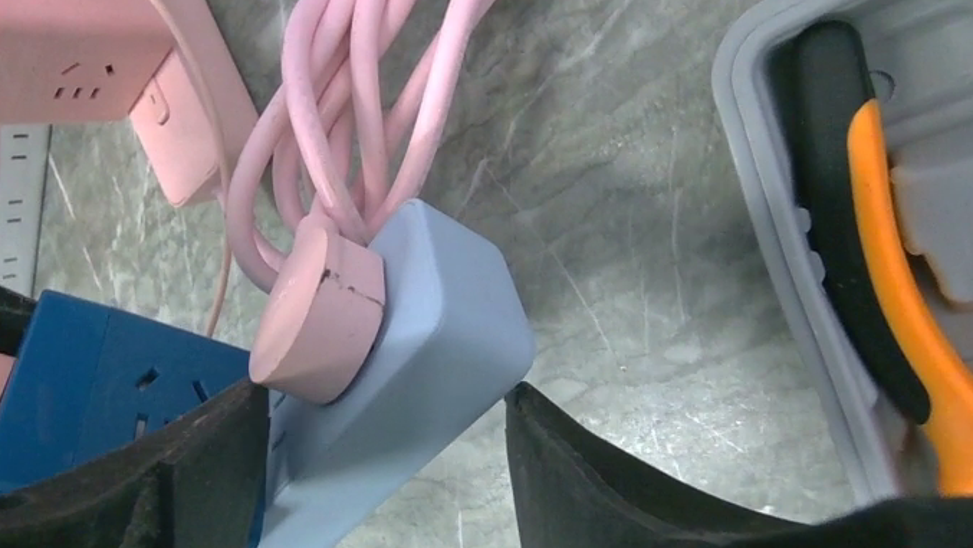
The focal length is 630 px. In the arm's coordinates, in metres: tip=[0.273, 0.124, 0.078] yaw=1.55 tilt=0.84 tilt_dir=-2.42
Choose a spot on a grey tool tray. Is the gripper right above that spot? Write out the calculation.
Grey tool tray: pixel (929, 13)
Spot straight below the gripper: (385, 390)
Error right in the picture: about 0.088 m
Error up in the picture: about 0.082 m
Picture right, in the arm's axes = (cos(yaw), sin(yaw)) = (cos(1.55), sin(1.55)) = (0.021, 1.000)
Picture up, in the arm's axes = (-sin(yaw), cos(yaw)) = (-1.000, 0.021)
Move = error right * picture right + error up * picture up = 0.088 * (0.021, 1.000) + 0.082 * (-1.000, 0.021) = (-0.080, 0.090) m
Target = tip + move = (0.273, 0.124) + (-0.080, 0.090) = (0.193, 0.214) m
Distance to move = sqrt((-0.080)^2 + 0.090^2) = 0.120 m
Lined up (within 0.02 m)? 0.120 >= 0.02, so no
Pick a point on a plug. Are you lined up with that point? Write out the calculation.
Plug: pixel (65, 26)
Spot straight below the gripper: (385, 390)
Error right in the picture: about -0.122 m
Error up in the picture: about 0.090 m
Picture right, in the arm's axes = (cos(yaw), sin(yaw)) = (cos(1.55), sin(1.55)) = (0.021, 1.000)
Picture up, in the arm's axes = (-sin(yaw), cos(yaw)) = (-1.000, 0.021)
Move = error right * picture right + error up * picture up = -0.122 * (0.021, 1.000) + 0.090 * (-1.000, 0.021) = (-0.093, -0.120) m
Target = tip + move = (0.273, 0.124) + (-0.093, -0.120) = (0.180, 0.004) m
Distance to move = sqrt((-0.093)^2 + (-0.120)^2) = 0.152 m
Lined up (within 0.02 m)? 0.152 >= 0.02, so no
